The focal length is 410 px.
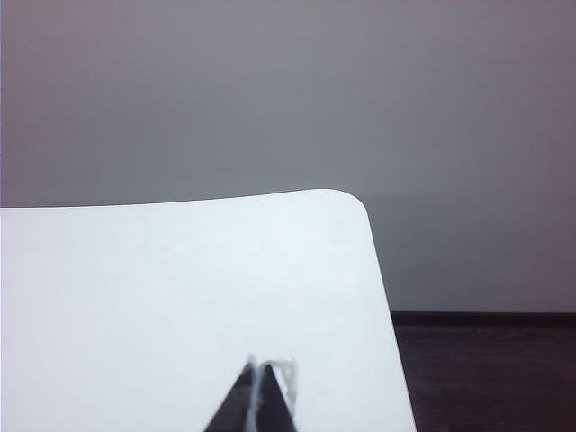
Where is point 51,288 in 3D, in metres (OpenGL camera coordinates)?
(-0.223, -0.068, -0.381)

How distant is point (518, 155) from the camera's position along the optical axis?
2.659 ft

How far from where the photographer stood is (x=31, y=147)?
825 millimetres

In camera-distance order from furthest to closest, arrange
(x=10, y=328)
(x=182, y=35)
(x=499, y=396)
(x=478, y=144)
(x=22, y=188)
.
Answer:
(x=499, y=396) → (x=22, y=188) → (x=478, y=144) → (x=182, y=35) → (x=10, y=328)

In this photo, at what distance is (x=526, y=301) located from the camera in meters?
1.06

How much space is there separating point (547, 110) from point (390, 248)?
419mm

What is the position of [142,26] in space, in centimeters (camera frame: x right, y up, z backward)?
(-25.1, 31.3, -68.5)

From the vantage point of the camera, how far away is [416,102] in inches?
29.54

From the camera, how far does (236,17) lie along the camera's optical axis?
0.67m

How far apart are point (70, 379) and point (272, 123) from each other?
573 millimetres

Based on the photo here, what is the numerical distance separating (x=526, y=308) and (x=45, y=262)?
3.620 feet

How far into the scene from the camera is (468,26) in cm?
67.3

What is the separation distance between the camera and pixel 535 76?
717 mm

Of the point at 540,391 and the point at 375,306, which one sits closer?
the point at 375,306

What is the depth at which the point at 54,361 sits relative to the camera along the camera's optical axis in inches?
12.62

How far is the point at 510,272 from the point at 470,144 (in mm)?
389

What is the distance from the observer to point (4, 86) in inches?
29.53

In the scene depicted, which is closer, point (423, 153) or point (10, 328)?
point (10, 328)

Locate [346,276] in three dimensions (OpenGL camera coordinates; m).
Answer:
(0.050, -0.059, -0.387)

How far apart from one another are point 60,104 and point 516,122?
2.798ft

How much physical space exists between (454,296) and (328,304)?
808 millimetres

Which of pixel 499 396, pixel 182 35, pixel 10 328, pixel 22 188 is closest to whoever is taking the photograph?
pixel 10 328

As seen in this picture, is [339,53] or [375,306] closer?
[375,306]
